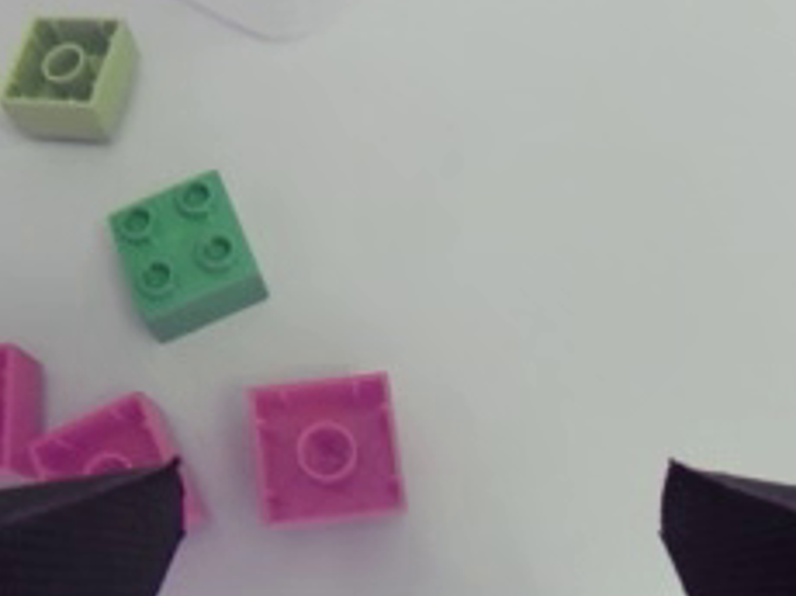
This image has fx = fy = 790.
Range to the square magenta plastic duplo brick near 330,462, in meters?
I'd say 0.170 meters.
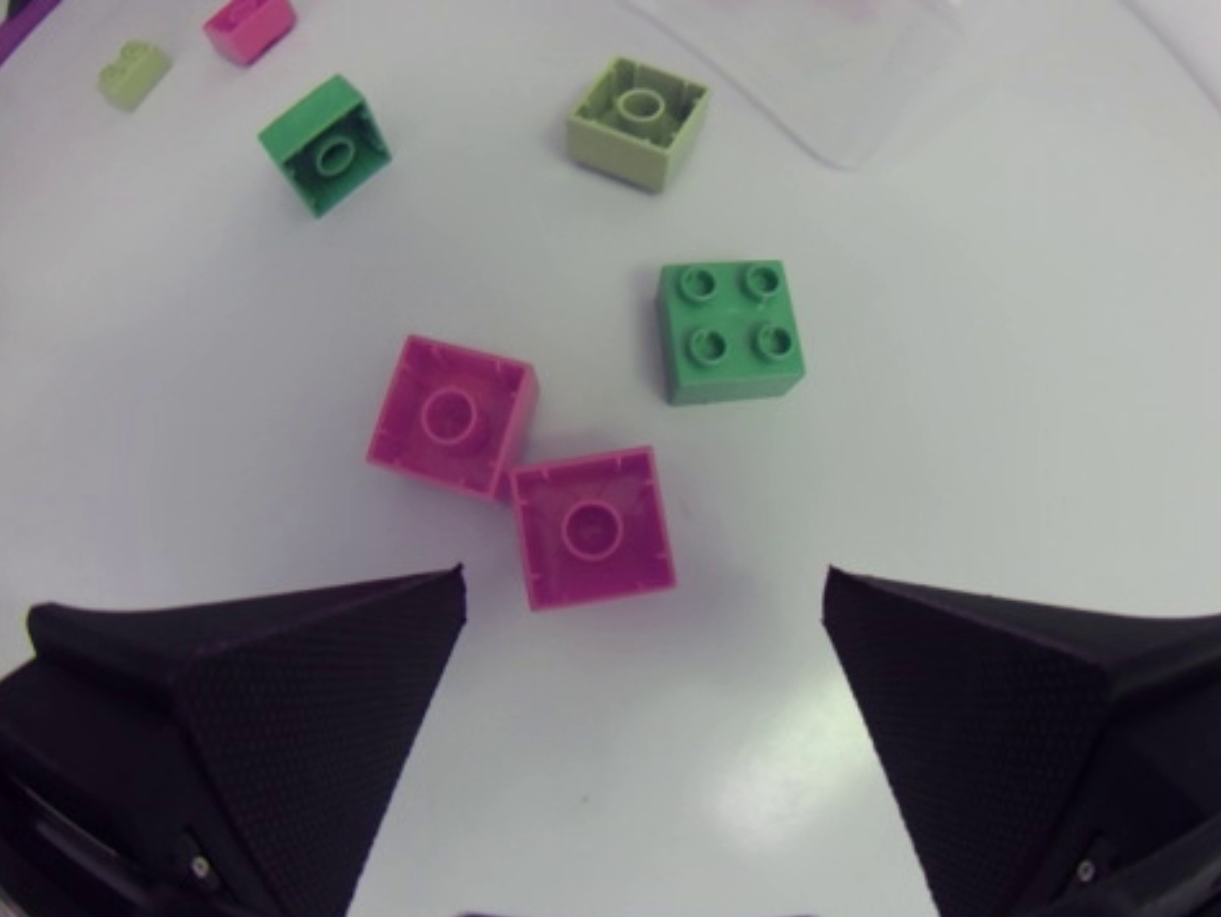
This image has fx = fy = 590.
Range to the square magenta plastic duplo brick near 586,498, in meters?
I'd say 0.125 meters.
